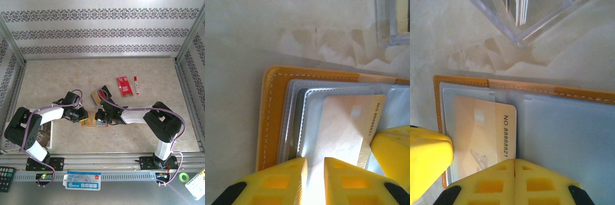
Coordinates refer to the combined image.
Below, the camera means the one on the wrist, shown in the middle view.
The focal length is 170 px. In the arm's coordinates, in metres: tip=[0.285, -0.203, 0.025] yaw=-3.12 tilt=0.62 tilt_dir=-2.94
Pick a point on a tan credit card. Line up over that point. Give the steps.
Tan credit card: at (346, 123)
Where the gripper would land: (312, 162)
Offset right in the picture ≈ 0.025 m
Offset up in the picture ≈ 0.018 m
Picture right, in the arm's axes = (cos(yaw), sin(yaw)) = (cos(-3.12), sin(-3.12)) = (-1.000, -0.022)
Picture up, in the arm's axes = (-sin(yaw), cos(yaw)) = (0.022, -1.000)
Move = offset right × picture right + offset up × picture up = 0.025 × (-1.000, -0.022) + 0.018 × (0.022, -1.000) = (-0.025, -0.019) m
New position = tip + move = (0.285, -0.203) + (-0.025, -0.019) = (0.260, -0.222) m
Length of the move = √((-0.025)² + (-0.019)²) = 0.031 m
Lined up already (within 0.02 m)? 0.031 ≥ 0.02, so no
